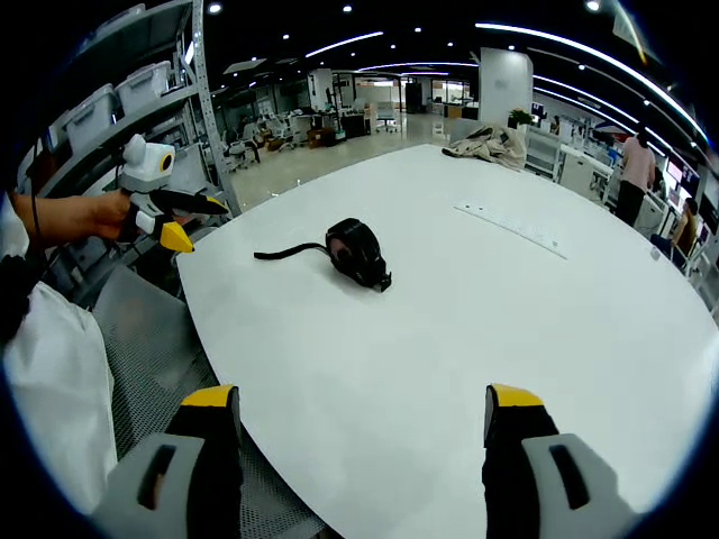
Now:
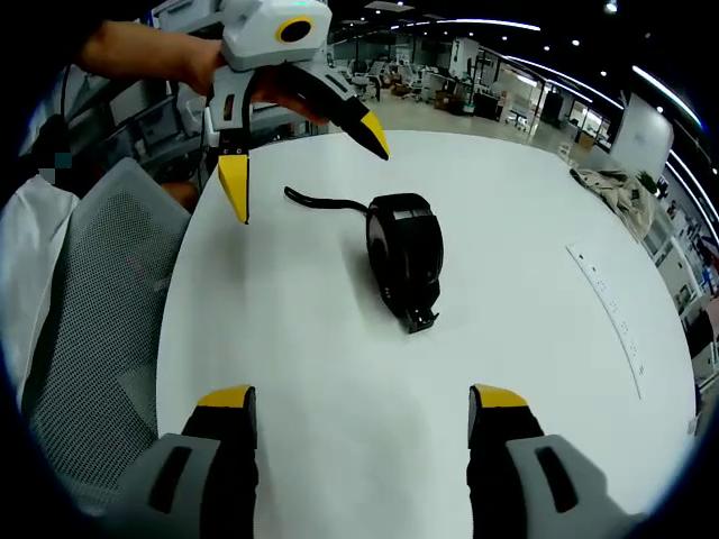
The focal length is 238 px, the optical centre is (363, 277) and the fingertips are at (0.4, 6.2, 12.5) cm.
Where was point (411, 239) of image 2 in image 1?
[360, 239]
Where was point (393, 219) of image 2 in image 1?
[346, 234]
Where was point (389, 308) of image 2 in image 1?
[362, 285]
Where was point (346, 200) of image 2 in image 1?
[301, 244]
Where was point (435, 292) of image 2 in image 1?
[382, 263]
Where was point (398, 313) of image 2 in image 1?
[370, 285]
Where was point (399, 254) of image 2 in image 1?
[357, 250]
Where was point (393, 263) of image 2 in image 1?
[355, 255]
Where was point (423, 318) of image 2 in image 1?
[384, 280]
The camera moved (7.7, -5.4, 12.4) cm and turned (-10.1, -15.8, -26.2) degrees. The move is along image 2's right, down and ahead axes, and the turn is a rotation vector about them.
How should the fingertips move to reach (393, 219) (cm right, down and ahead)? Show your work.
Match in image 1: (346, 234)
Lens distortion: small
Without the rotation = (346, 234) rotated by (10.1, 15.8, 26.2) degrees = (444, 200)
Disparity in x = 444 - 393 = 51 px
Pixels from centre = 444 - 363 = 81 px
Depth = (focal length * move right - pixels from centre * move ahead) / disparity = (238 * 7.7 - 81 * 12.4) / 51 = (1832.6 - 1004.4) / 51 = 828.2 / 51 = 16.2 cm
Right of the camera = (x - centre x) * depth / focal length = (393 - 363) * 16.2 / 238 = 2.0 cm
Down from the camera = (y - centre y) * depth / focal length = (219 - 277) * 16.2 / 238 = -3.9 cm
From the fingertips = (right, down, depth) - fingertips = (2.0, -3.9, 16.2) - (0.4, 6.2, 12.5) = (1.6, -10.1, 3.7) cm
Is that point where the fingertips would close? no
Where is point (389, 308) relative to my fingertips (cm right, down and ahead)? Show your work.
Match in image 1: (362, 285)
Lens distortion: small
Without the rotation = (362, 285) rotated by (10.1, 15.8, 26.2) degrees = (433, 258)
Disparity in y = 258 - 308 = -50 px
Pixels from centre = 258 - 277 = -19 px
Depth = (focal length * move down - pixels from centre * move ahead) / disparity = (238 * (-5.4) - (-19) * 12.4) / (-50) = (-1285.2 - (-235.6)) / (-50) = -1049.6 / (-50) = 21.0 cm
Right of the camera = (x - centre x) * depth / focal length = (389 - 363) * 21.0 / 238 = 2.3 cm
Down from the camera = (y - centre y) * depth / focal length = (308 - 277) * 21.0 / 238 = 2.7 cm
From the fingertips = (right, down, depth) - fingertips = (2.3, 2.7, 21.0) - (0.4, 6.2, 12.5) = (1.9, -3.5, 8.5) cm
Is that point where the fingertips would close? no
